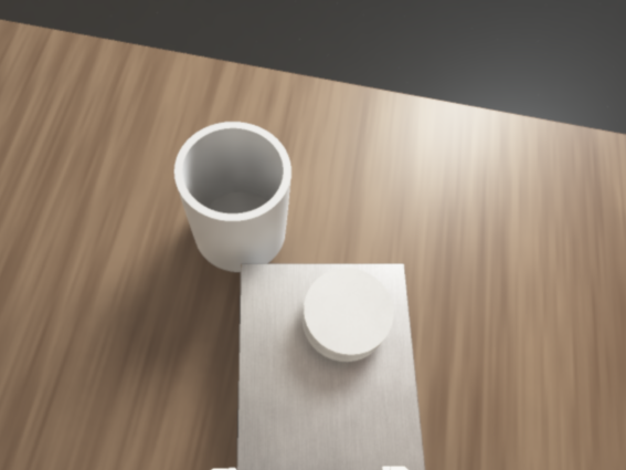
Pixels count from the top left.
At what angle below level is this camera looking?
about 64 deg

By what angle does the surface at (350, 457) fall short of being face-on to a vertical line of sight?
about 0 deg

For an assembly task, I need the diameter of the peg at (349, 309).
about 40 millimeters

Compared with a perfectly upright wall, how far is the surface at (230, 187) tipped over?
about 2 deg

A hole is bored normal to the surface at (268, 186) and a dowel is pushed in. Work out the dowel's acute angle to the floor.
about 1 deg

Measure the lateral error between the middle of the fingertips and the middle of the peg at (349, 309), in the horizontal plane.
about 72 millimeters

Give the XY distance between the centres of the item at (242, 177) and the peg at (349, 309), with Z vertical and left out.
about 77 millimeters

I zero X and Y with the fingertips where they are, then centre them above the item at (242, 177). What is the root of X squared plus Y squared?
about 130 millimeters

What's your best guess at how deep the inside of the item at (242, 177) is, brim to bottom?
about 56 millimeters

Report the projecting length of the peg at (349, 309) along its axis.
about 15 millimeters

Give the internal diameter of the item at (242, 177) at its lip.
about 44 millimeters

